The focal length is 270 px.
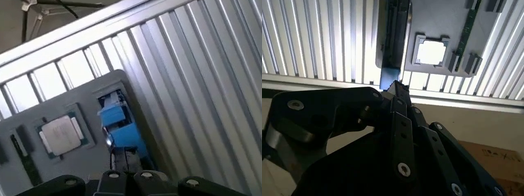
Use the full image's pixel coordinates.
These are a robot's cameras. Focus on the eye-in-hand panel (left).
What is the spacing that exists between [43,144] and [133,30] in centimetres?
18.2

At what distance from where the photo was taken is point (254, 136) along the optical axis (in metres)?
0.37

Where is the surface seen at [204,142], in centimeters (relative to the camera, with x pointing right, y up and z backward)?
(9.4, -5.8, -36.3)

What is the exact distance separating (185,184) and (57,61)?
26.2cm

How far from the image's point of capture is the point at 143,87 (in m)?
0.35

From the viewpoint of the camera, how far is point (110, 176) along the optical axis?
119mm

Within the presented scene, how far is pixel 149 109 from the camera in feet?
1.16

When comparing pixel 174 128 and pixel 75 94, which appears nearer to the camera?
pixel 75 94

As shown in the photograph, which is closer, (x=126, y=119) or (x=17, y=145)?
(x=126, y=119)

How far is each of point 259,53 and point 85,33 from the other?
22.5cm

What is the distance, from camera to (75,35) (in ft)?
1.09

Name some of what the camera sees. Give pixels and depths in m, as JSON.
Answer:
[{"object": "blue strip", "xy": [128, 136], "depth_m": 0.192}, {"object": "small square silver chip", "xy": [61, 134], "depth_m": 0.322}]

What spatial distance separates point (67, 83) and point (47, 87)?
2.7 cm

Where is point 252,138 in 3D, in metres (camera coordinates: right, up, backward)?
(0.156, -0.052, -0.369)

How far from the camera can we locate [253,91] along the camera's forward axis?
0.36 m

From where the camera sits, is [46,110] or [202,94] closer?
[46,110]

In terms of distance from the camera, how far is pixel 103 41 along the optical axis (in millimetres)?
338

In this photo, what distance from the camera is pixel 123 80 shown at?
0.34 metres
